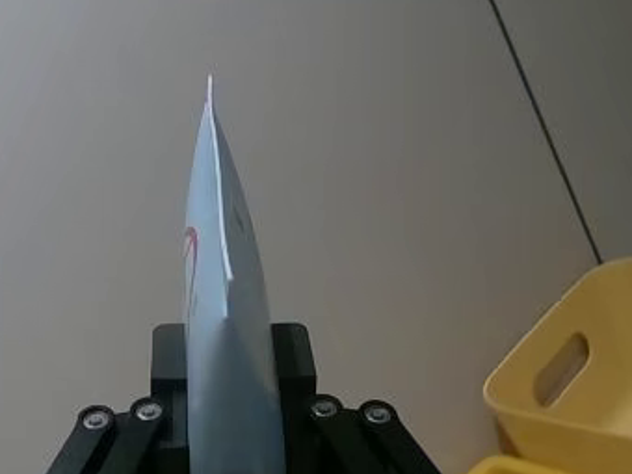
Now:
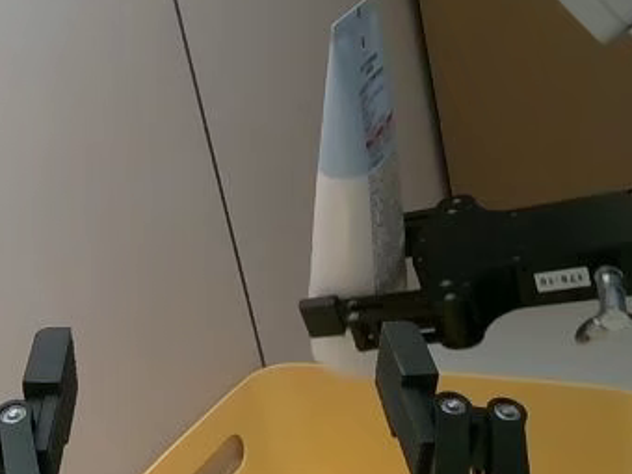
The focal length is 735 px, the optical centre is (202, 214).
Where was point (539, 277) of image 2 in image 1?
out of view
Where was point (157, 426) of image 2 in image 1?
[497, 330]
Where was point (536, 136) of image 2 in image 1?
out of view
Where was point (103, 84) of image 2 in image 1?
[402, 21]
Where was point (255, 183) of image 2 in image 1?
[568, 80]
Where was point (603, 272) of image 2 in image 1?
out of view
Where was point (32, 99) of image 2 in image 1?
[342, 52]
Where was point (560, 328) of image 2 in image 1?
out of view
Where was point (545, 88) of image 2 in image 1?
out of view
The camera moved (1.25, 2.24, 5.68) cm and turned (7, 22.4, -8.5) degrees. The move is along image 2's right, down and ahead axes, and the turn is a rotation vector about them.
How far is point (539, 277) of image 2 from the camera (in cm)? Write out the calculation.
In image 1: out of view, so can't triangulate
Depth by eye: about 30.1 cm
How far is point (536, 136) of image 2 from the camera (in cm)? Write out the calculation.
In image 1: out of view, so can't triangulate
Depth by eye: about 85.2 cm
